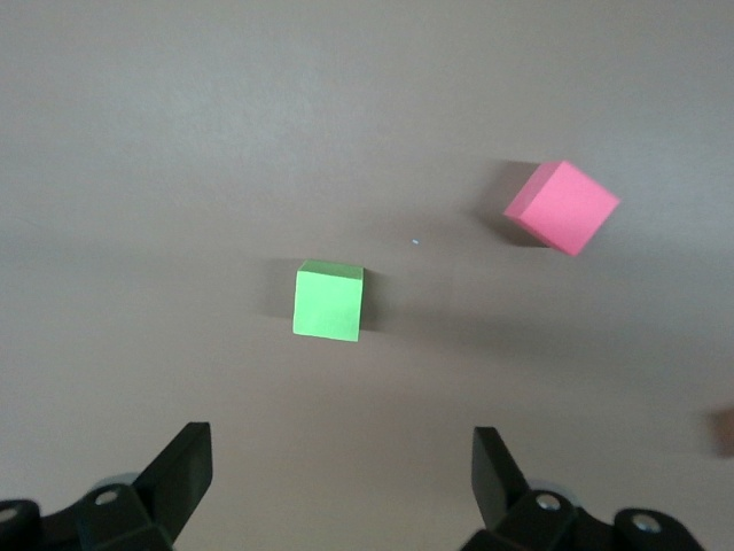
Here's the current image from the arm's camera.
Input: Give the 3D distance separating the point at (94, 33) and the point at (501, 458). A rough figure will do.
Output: Close to 49 centimetres.
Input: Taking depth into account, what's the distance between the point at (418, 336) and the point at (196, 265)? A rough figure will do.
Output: It's about 24 centimetres.
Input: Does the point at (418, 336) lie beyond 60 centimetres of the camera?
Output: no
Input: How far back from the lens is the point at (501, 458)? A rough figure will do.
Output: 13 centimetres, roughly.
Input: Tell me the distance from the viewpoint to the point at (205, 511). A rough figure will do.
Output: I'd estimate 53 centimetres.
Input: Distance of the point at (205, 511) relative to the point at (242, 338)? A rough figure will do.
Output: Looks like 23 centimetres.
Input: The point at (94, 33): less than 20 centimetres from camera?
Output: no
